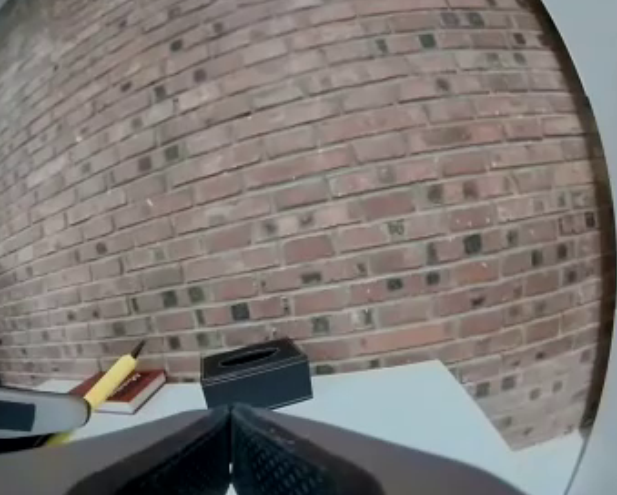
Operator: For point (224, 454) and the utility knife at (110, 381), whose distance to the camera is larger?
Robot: The utility knife at (110, 381) is deeper.
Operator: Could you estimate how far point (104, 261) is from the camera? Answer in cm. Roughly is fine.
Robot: Around 60 cm.
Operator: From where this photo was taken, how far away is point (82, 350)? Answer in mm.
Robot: 610 mm, roughly.
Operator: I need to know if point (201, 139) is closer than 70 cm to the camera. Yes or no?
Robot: yes
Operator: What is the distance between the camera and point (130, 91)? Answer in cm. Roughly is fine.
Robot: Its depth is about 57 cm.
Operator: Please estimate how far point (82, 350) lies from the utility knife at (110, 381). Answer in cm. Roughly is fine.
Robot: It comes to 70 cm.
